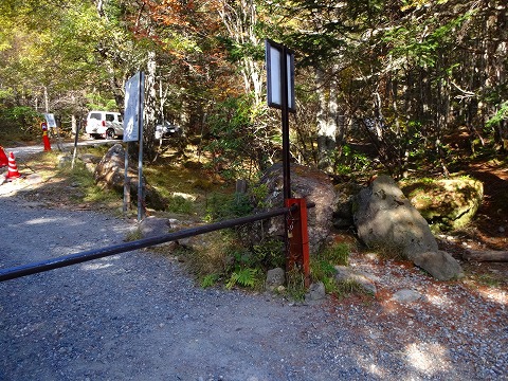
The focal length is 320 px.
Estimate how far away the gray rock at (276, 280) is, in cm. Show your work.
Endpoints: (275, 267), (275, 290)
Actual size ≈ 28.2 cm
Apparent size = 290 − 267 = 23 px
Depth = focal length × actual size ÷ apparent size = 320 × 28.2 ÷ 23 = 392.3 cm
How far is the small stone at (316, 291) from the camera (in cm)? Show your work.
Endpoints: (305, 294), (325, 294)
Actual size ≈ 24.6 cm
Apparent size = 325 − 305 = 20 px
Depth = focal length × actual size ÷ apparent size = 320 × 24.6 ÷ 20 = 393.6 cm
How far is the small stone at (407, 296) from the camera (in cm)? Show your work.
Endpoints: (392, 296), (420, 296)
Actual size ≈ 36.1 cm
Apparent size = 420 − 392 = 28 px
Depth = focal length × actual size ÷ apparent size = 320 × 36.1 ÷ 28 = 412.6 cm
